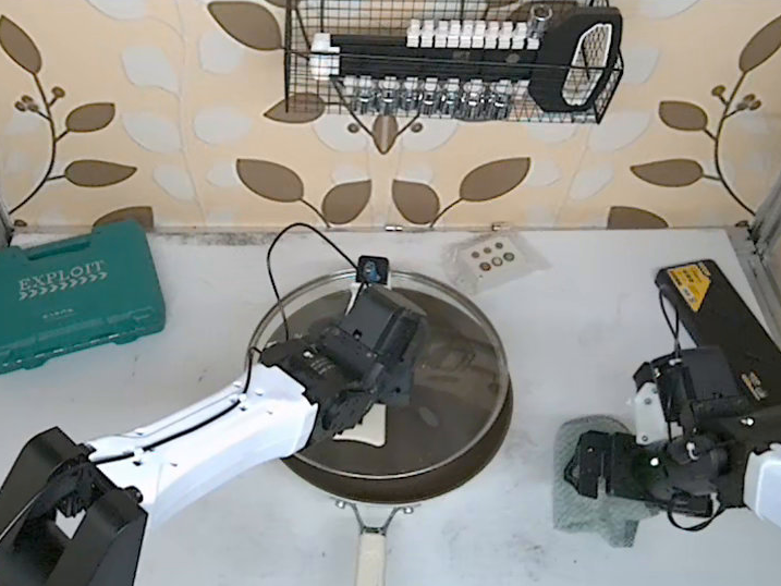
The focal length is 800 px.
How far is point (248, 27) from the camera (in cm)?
98.5
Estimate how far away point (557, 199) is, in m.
1.221
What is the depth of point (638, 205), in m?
1.231
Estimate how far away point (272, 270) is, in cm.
72.2
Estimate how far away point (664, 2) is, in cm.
97.9
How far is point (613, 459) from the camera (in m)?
0.795
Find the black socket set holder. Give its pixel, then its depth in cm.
(568, 58), 85.1 cm
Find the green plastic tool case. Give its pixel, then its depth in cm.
(45, 297), 108.5 cm
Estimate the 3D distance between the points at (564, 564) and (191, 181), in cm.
72.9
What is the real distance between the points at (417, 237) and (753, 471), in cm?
68.9
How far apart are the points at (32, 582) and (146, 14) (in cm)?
72.9
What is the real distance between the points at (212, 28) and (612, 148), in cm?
57.7
